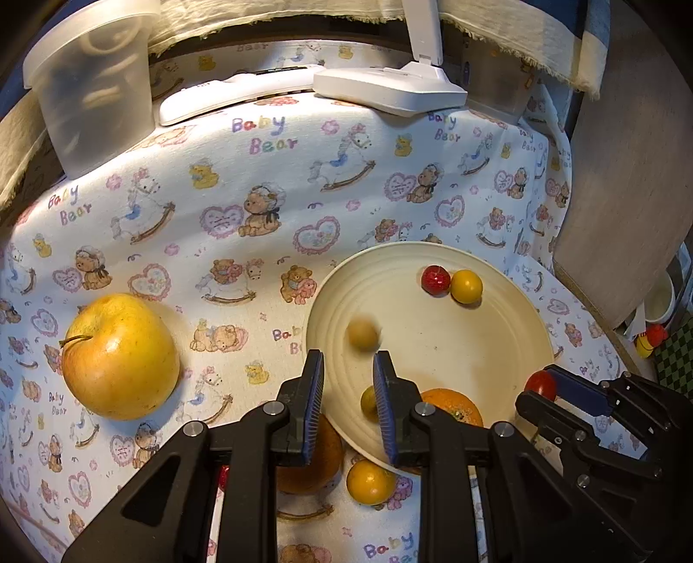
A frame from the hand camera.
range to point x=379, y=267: 225 mm
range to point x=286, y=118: 125 mm
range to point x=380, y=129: 149 mm
